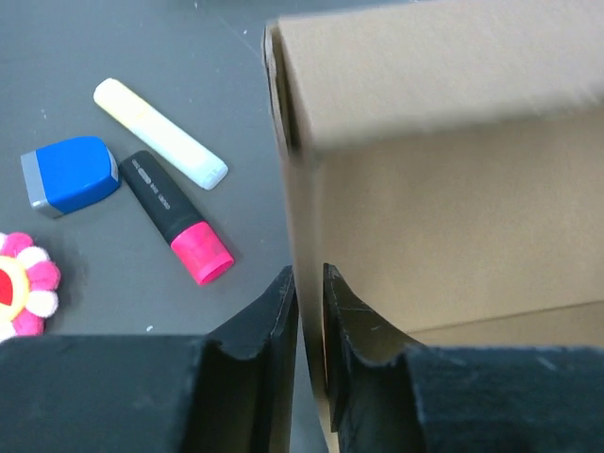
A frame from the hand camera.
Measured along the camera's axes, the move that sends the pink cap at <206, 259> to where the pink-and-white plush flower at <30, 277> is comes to 101mm left, 10mm down and 10mm back.
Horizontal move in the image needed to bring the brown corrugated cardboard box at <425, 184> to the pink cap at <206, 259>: left.
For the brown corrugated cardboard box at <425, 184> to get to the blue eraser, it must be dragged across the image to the left.
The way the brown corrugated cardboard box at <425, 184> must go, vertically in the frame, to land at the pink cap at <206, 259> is down.
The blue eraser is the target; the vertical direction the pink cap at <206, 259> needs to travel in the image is up.
